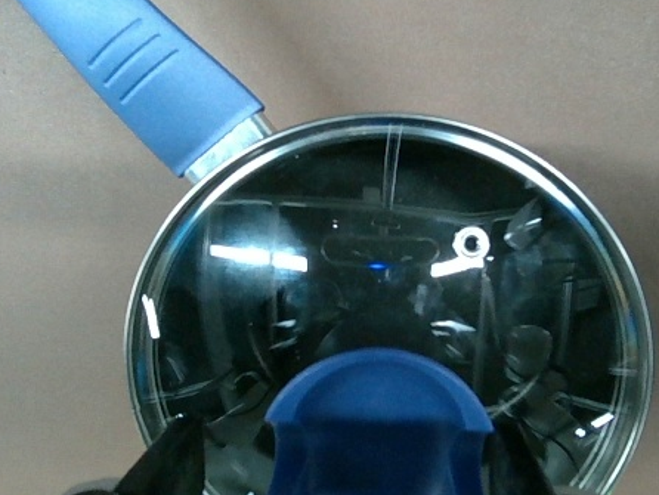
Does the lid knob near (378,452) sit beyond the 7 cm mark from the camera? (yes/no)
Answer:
Yes.
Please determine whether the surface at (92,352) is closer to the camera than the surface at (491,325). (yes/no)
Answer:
No.
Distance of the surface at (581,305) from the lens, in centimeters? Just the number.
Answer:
16.2
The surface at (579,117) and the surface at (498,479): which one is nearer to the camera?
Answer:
surface at (498,479)
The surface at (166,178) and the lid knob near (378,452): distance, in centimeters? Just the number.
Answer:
18.0
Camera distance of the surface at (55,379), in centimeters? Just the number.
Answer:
30.3
